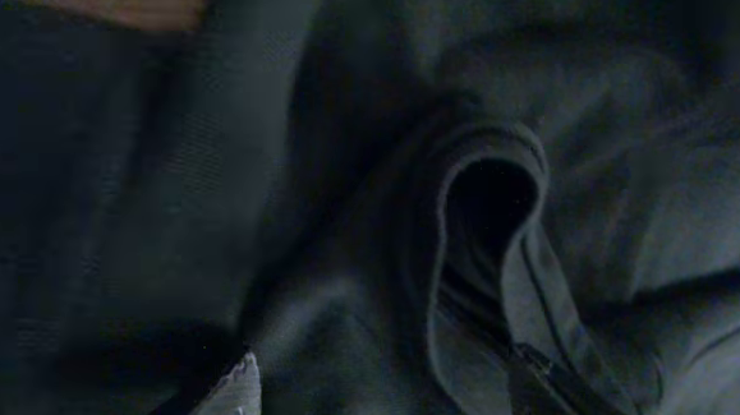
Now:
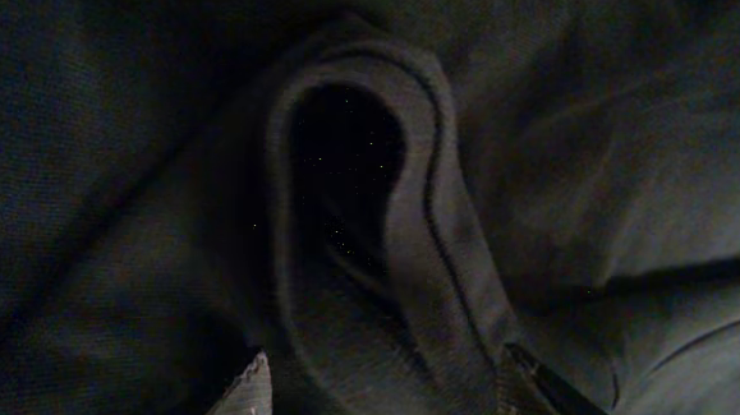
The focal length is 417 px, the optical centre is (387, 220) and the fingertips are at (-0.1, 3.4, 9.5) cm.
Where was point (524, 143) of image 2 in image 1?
[569, 183]
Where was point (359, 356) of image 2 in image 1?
[474, 366]
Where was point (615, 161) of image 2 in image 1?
[634, 194]
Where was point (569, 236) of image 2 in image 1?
[604, 258]
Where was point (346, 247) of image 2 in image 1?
[448, 274]
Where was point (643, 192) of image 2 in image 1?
[656, 217]
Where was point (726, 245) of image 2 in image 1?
[724, 258]
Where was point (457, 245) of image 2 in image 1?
[542, 271]
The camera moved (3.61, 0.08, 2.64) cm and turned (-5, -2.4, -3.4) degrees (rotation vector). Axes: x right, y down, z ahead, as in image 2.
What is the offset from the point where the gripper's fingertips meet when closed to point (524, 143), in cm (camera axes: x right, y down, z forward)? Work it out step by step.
In image 1: (569, 183)
Lens distortion: small
Corrected for the turn = (569, 183) rotated by (5, 2.4, 3.4) degrees = (595, 157)
Shift in x = 595 − 524 = 71 px
Pixels from centre = 595 − 387 = 208 px
Depth = (focal length × move right − pixels from centre × move ahead) ÷ shift = (417 × 3.61 − 208 × 2.64) ÷ 71 = (1505.37 − 549.12) ÷ 71 = 956.25 ÷ 71 = 13.5 cm
Right of the camera = (x − centre x) × depth ÷ focal length = (524 − 387) × 13.5 ÷ 417 = 4.4 cm
Down from the camera = (y − centre y) × depth ÷ focal length = (143 − 220) × 13.5 ÷ 417 = -2.5 cm
From the fingertips = (right, down, depth) − fingertips = (4.4, -2.5, 13.5) − (-0.1, 3.4, 9.5) = (4.5, -5.9, 4.0) cm
Between the fingers? no
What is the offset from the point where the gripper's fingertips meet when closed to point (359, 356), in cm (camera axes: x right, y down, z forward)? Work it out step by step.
In image 1: (474, 366)
Lens distortion: small
Corrected for the turn = (474, 366) rotated by (5, 2.4, 3.4) degrees = (482, 333)
Shift in x = 482 − 359 = 123 px
Pixels from centre = 482 − 387 = 95 px
Depth = (focal length × move right − pixels from centre × move ahead) ÷ shift = (417 × 3.61 − 95 × 2.64) ÷ 123 = (1505.37 − 250.8) ÷ 123 = 1254.57 ÷ 123 = 10.2 cm
Right of the camera = (x − centre x) × depth ÷ focal length = (359 − 387) × 10.2 ÷ 417 = -0.7 cm
Down from the camera = (y − centre y) × depth ÷ focal length = (356 − 220) × 10.2 ÷ 417 = 3.3 cm
From the fingertips = (right, down, depth) − fingertips = (-0.7, 3.3, 10.2) − (-0.1, 3.4, 9.5) = (-0.6, -0.1, 0.7) cm
Between the fingers? maybe
